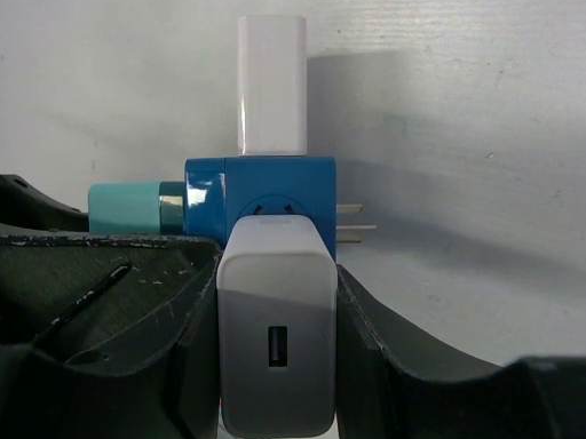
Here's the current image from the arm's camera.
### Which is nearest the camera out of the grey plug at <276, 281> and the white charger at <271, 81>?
It looks like the grey plug is nearer.

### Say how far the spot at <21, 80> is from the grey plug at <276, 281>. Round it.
I'd say 46 centimeters.

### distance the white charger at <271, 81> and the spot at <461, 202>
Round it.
~10 centimeters

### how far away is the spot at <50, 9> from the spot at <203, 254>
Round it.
~34 centimeters

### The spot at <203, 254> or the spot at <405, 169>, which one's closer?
Should be the spot at <203, 254>.

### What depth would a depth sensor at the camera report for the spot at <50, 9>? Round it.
I'd say 38 centimeters.

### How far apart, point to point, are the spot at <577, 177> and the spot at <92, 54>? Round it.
The distance is about 35 centimeters.

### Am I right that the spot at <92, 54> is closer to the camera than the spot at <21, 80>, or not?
yes

